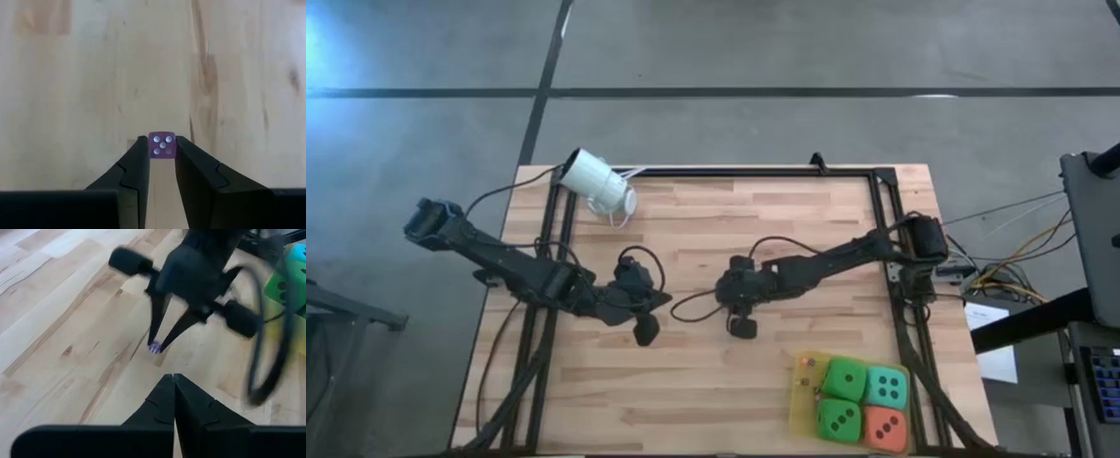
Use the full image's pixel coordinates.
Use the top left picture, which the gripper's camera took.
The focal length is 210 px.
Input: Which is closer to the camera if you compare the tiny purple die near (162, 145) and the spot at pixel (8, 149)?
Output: The tiny purple die near (162, 145)
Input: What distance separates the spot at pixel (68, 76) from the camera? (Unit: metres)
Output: 0.148 metres
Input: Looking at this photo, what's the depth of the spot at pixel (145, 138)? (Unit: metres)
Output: 0.104 metres
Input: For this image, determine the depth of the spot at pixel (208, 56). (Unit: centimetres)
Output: 16.0 centimetres
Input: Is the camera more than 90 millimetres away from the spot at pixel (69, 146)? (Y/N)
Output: Y
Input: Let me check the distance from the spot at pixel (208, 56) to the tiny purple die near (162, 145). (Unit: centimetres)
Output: 8.9 centimetres
